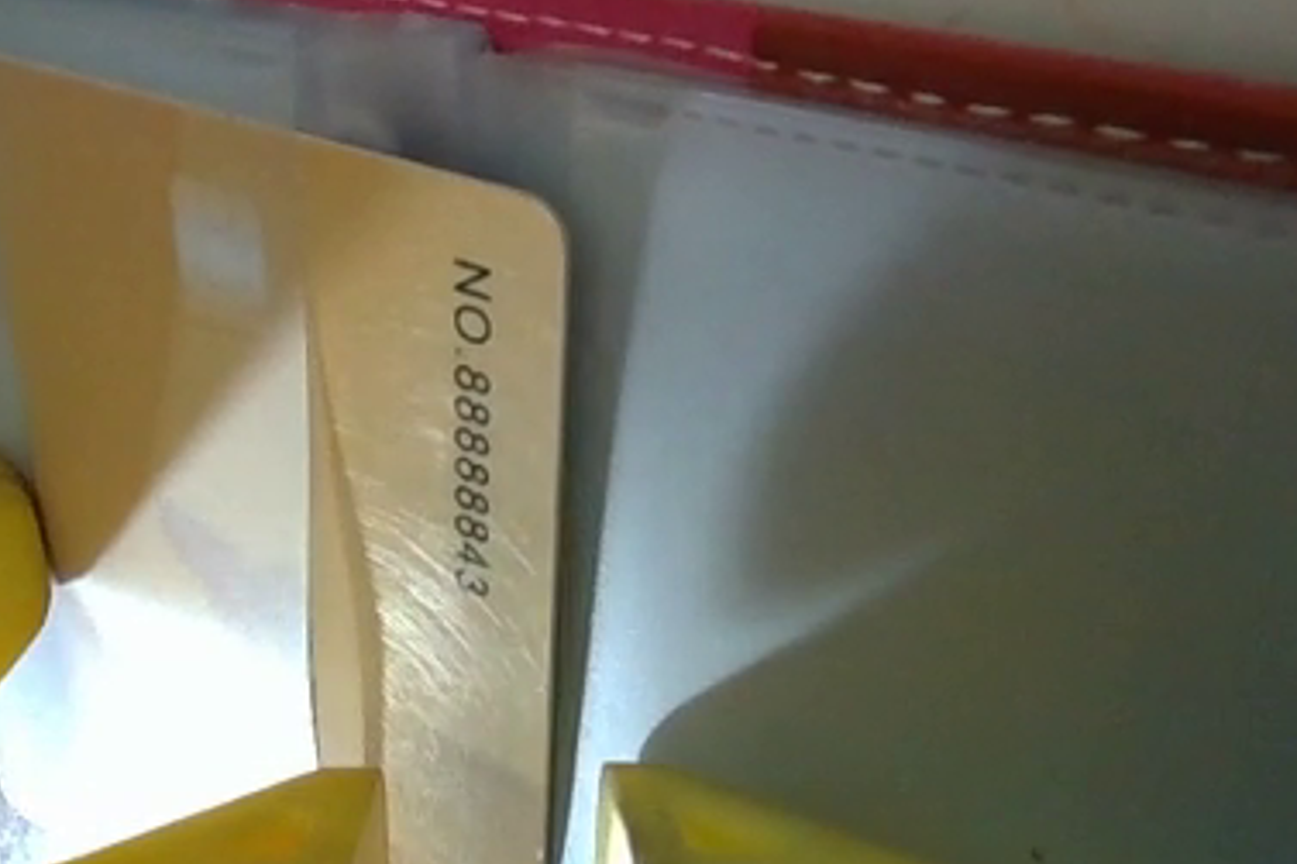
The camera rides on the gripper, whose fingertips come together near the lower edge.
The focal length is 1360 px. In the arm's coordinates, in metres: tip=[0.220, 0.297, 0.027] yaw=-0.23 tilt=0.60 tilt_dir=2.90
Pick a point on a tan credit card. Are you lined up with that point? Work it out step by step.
Tan credit card: at (294, 342)
Where the gripper would land if it went straight down: (549, 773)
Offset right in the picture ≈ -0.021 m
Offset up in the picture ≈ 0.030 m
Picture right, in the arm's axes = (cos(yaw), sin(yaw)) = (cos(-0.23), sin(-0.23)) = (0.974, -0.228)
Picture up, in the arm's axes = (-sin(yaw), cos(yaw)) = (0.228, 0.974)
Move = offset right × picture right + offset up × picture up = -0.021 × (0.974, -0.228) + 0.030 × (0.228, 0.974) = (-0.014, 0.034) m
Goal = tip + move = (0.220, 0.297) + (-0.014, 0.034) = (0.206, 0.331) m
Length of the move = √((-0.014)² + 0.034²) = 0.037 m
Lined up (within 0.02 m)? 0.037 ≥ 0.02, so no
